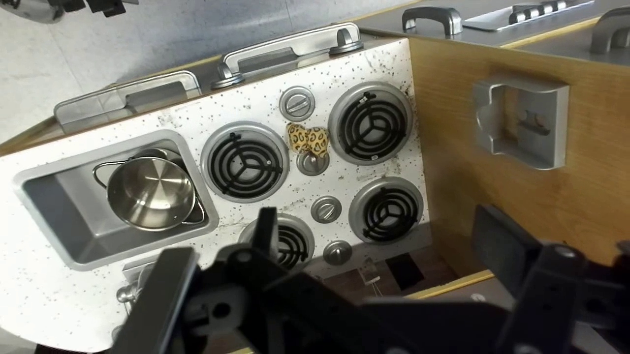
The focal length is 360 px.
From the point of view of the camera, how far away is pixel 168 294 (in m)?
0.09

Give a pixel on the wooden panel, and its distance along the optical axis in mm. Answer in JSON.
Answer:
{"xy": [522, 190], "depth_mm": 393}

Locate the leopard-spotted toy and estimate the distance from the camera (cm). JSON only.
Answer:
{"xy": [307, 138], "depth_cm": 53.4}

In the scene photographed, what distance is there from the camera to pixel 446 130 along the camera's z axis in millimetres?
497

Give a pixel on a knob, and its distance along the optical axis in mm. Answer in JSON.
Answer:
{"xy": [311, 166], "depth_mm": 571}

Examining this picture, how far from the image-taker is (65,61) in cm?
93.9

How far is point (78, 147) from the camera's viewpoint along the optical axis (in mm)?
503

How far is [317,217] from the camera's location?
615 mm

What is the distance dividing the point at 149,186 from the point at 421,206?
448 mm

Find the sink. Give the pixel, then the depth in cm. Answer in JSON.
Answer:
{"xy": [84, 206], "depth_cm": 60.2}

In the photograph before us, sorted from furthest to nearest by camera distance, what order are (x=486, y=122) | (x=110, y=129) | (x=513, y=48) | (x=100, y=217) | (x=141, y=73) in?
(x=141, y=73) > (x=100, y=217) > (x=110, y=129) > (x=486, y=122) > (x=513, y=48)

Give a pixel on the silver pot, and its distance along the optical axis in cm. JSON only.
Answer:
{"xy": [149, 194], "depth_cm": 56.2}

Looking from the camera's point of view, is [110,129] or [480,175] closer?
[480,175]

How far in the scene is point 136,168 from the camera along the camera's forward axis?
54.0cm

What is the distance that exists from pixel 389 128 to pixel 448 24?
0.527 ft

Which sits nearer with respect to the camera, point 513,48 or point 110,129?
point 513,48

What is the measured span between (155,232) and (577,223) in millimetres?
562

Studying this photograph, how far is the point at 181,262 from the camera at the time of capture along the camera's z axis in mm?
105

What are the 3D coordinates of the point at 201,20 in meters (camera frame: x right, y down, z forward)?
(-0.297, -0.411, 0.948)

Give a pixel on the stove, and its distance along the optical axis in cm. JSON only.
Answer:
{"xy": [303, 191], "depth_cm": 59.3}

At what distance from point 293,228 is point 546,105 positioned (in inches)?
15.98

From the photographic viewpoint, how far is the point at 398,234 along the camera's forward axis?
0.65 meters

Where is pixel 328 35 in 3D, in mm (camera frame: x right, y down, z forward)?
(24, -241, 613)
